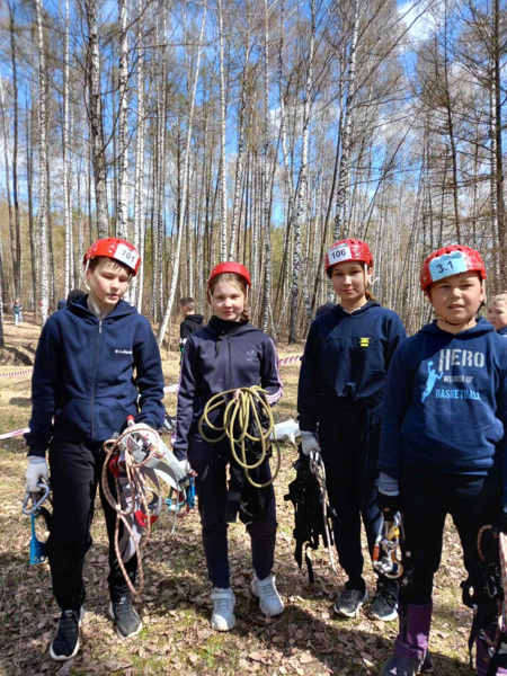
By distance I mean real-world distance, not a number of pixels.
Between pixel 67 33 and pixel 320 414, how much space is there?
573 centimetres

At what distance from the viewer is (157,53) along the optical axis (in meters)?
13.0

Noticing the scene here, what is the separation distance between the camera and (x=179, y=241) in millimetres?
14102

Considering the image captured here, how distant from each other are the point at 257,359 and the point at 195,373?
1.18 feet

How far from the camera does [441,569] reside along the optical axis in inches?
116

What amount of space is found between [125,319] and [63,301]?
570 cm

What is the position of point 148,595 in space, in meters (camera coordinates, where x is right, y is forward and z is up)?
(-0.67, 2.62, -1.65)

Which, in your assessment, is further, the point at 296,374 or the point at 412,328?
the point at 412,328

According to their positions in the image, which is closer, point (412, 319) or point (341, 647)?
point (341, 647)

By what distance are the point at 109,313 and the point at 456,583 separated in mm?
2881

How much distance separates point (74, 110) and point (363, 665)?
2014 cm

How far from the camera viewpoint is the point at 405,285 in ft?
90.4

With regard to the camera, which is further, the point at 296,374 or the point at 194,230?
the point at 194,230

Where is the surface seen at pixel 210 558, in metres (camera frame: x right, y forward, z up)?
(-0.25, 2.32, -1.25)

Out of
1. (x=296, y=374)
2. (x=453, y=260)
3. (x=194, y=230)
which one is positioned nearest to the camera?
(x=453, y=260)

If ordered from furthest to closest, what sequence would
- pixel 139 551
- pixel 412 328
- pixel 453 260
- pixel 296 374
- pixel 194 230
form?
pixel 412 328 → pixel 194 230 → pixel 296 374 → pixel 139 551 → pixel 453 260

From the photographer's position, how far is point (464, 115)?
363 inches

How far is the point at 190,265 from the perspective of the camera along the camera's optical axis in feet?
65.5

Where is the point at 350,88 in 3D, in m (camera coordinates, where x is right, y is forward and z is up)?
(2.26, 9.46, 5.78)

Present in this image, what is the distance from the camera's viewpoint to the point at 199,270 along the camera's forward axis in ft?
70.4

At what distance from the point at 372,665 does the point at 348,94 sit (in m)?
10.6

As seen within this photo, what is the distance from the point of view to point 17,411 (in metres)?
7.14

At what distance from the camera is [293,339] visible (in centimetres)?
1736
